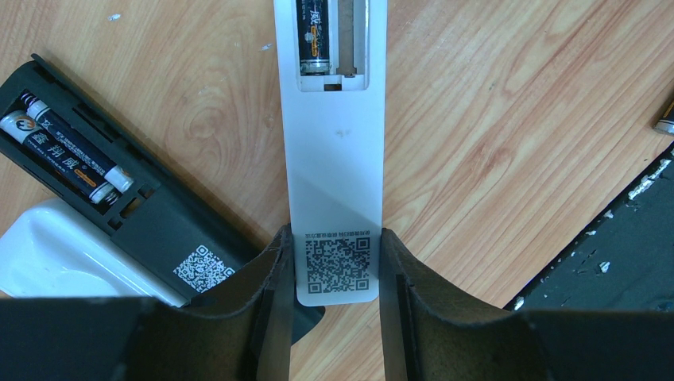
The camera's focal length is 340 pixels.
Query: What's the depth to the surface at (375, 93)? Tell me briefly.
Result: I'd say 11.3 cm.
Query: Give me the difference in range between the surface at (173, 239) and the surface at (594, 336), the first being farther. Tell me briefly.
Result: Approximately 10.6 cm.
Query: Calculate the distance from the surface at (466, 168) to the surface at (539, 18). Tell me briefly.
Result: Around 6.2 cm, point to point.
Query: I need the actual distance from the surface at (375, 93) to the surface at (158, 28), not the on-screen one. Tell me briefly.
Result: roughly 8.3 cm
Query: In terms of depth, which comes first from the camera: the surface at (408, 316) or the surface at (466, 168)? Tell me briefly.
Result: The surface at (408, 316), I think.
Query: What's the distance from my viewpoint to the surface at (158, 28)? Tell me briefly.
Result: It's roughly 12.4 cm from the lens.
